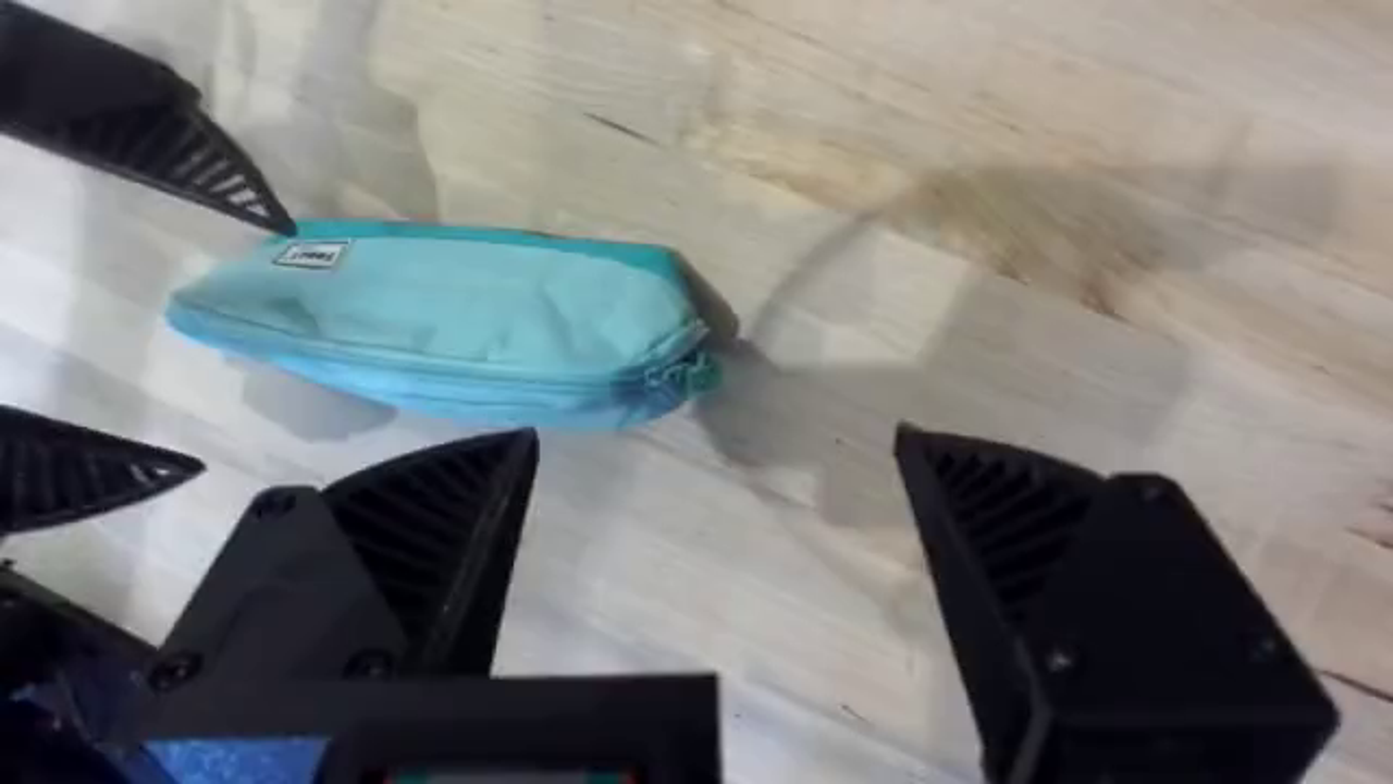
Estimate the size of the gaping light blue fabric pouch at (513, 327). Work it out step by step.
True span ≈ 22.6 cm
Opposite edges: (169, 306), (703, 340)
Apparent span = √((703 - 169)² + (340 - 306)²) = 535 px
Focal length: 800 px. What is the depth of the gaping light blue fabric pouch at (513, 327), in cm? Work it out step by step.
Depth = focal length · true span / apparent span = 800 · 22.6 / 535 = 33.8 cm
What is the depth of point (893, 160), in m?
0.343
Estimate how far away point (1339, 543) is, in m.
0.330
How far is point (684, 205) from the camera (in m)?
0.366
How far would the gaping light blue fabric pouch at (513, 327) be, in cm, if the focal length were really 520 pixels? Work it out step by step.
Depth = focal length · true span / apparent span = 520 · 22.6 / 535 = 22.0 cm
